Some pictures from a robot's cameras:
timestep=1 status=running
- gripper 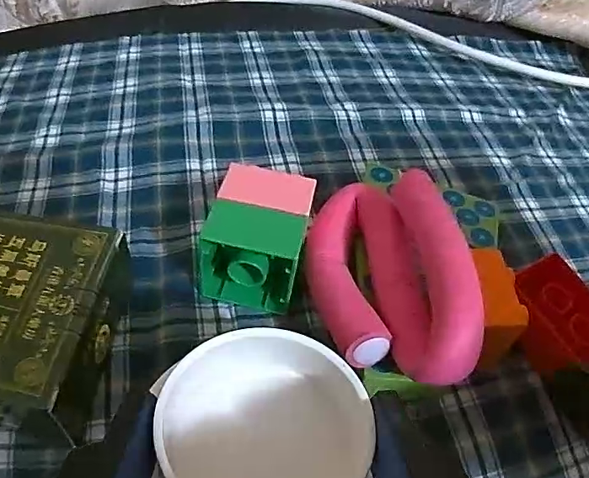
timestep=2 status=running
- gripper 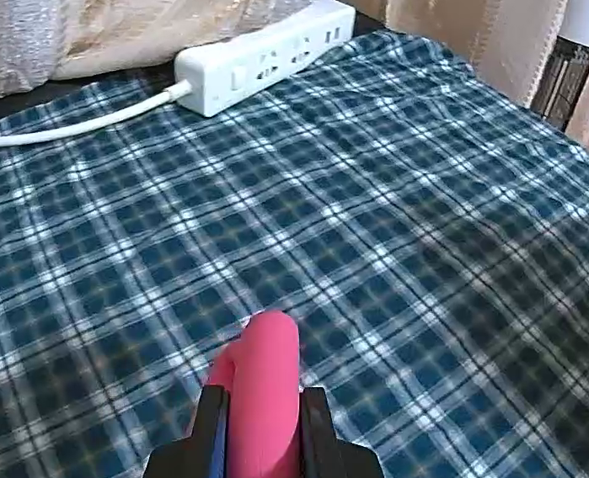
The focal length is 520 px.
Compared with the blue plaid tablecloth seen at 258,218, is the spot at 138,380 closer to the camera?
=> Yes
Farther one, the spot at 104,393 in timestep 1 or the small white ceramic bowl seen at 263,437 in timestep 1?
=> The more distant is the spot at 104,393 in timestep 1.
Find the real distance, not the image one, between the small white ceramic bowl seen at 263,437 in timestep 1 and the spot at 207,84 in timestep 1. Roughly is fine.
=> I'd say 8 inches.
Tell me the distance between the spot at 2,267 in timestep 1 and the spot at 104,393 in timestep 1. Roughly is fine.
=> About 2 inches.
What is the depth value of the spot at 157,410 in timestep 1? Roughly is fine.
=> The camera is 4 inches from the spot at 157,410 in timestep 1.
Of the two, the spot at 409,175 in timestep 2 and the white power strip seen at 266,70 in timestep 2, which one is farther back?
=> The farther one is the white power strip seen at 266,70 in timestep 2.
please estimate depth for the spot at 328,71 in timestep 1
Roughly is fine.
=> 12 inches from the camera.
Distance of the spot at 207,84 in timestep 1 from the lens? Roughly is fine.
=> About 11 inches from the camera.
